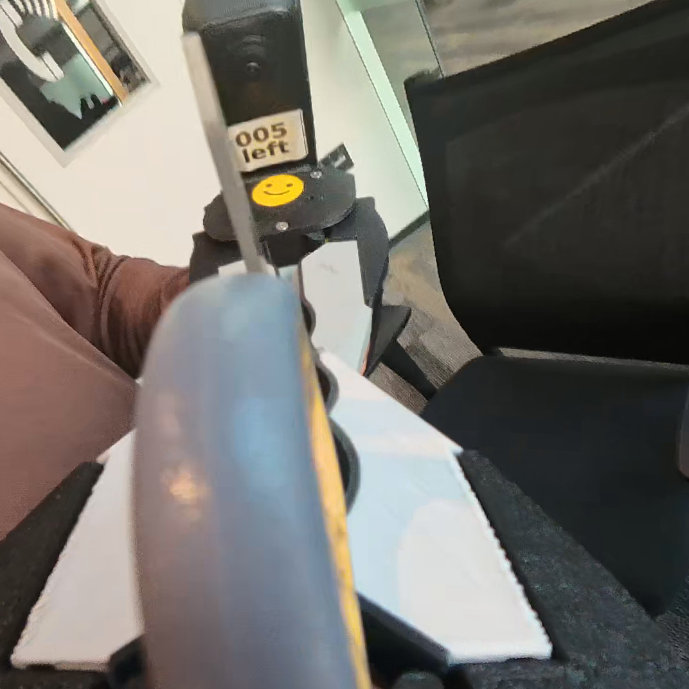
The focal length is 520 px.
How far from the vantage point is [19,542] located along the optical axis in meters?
0.069

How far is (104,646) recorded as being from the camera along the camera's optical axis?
0.056 m

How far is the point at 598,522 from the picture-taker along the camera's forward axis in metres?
0.813

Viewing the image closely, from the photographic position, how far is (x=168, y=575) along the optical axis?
45mm

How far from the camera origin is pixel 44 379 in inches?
11.02

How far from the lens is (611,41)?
75.0cm

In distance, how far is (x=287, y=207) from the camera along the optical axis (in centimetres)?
25.0

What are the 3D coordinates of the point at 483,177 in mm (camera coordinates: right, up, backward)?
(218, 266, -948)

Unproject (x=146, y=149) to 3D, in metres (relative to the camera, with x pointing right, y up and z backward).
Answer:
(-0.803, 0.745, -2.073)

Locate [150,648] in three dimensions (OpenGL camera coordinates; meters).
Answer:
(-0.019, -0.030, -0.045)

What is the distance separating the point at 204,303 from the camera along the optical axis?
0.220 feet

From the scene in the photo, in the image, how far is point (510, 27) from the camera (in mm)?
3946
